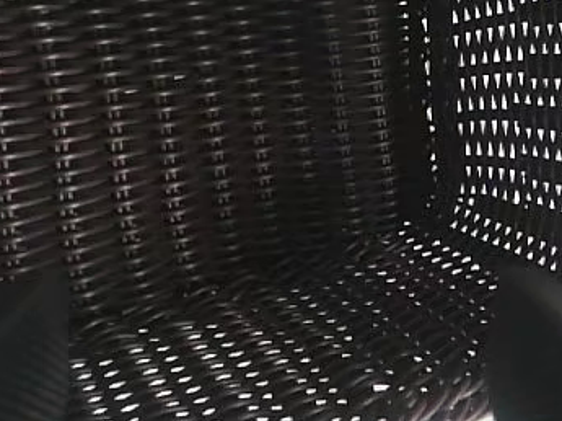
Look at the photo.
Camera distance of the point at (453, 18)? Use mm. Roughly 342mm from the viewpoint.
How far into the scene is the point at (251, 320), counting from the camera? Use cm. Estimated at 29.8cm.
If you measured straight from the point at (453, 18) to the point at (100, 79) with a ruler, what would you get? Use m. Approximately 0.151m.
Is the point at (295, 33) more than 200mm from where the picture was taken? yes
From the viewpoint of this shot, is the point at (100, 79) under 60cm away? yes
